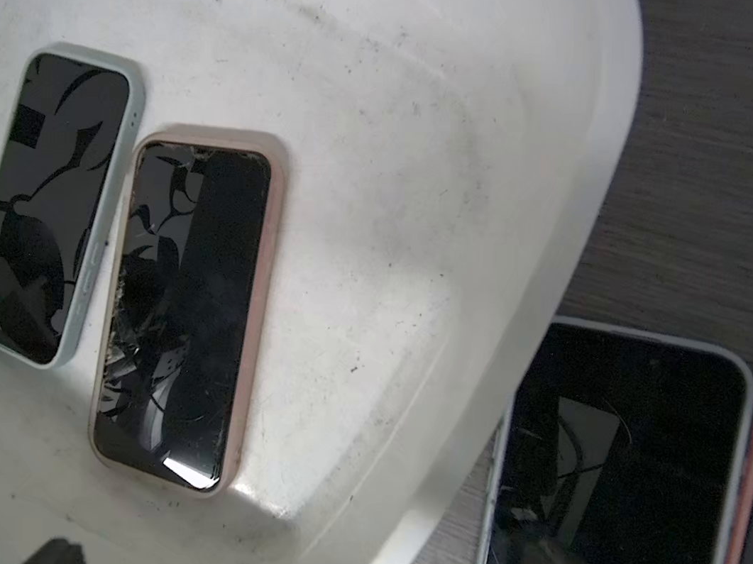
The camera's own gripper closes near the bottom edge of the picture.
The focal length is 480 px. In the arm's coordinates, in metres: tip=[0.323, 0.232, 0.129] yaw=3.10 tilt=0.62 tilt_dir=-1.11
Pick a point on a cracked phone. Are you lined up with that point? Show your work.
Cracked phone: pixel (181, 310)
Where the gripper would land if lowered straight down: (405, 440)
Gap right in the picture ≈ -0.103 m
Gap up in the picture ≈ 0.049 m
Picture right, in the arm's axes = (cos(yaw), sin(yaw)) = (cos(3.10), sin(3.10)) = (-0.999, 0.042)
Picture up, in the arm's axes = (-sin(yaw), cos(yaw)) = (-0.042, -0.999)
Move = gap right * picture right + gap up * picture up = -0.103 * (-0.999, 0.042) + 0.049 * (-0.042, -0.999) = (0.101, -0.053) m
Goal = tip + move = (0.323, 0.232) + (0.101, -0.053) = (0.424, 0.179) m
Distance to move = sqrt(0.101^2 + (-0.053)^2) = 0.114 m
Lined up (within 0.02 m)? 0.114 >= 0.02, so no
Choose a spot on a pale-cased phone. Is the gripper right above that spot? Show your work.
Pale-cased phone: pixel (50, 207)
Where the gripper would land if lowered straight down: (405, 440)
Gap right in the picture ≈ -0.180 m
Gap up in the picture ≈ 0.099 m
Picture right, in the arm's axes = (cos(yaw), sin(yaw)) = (cos(3.10), sin(3.10)) = (-0.999, 0.042)
Picture up, in the arm's axes = (-sin(yaw), cos(yaw)) = (-0.042, -0.999)
Move = gap right * picture right + gap up * picture up = -0.180 * (-0.999, 0.042) + 0.099 * (-0.042, -0.999) = (0.176, -0.106) m
Goal = tip + move = (0.323, 0.232) + (0.176, -0.106) = (0.499, 0.126) m
Distance to move = sqrt(0.176^2 + (-0.106)^2) = 0.205 m
Lined up (within 0.02 m)? 0.205 >= 0.02, so no
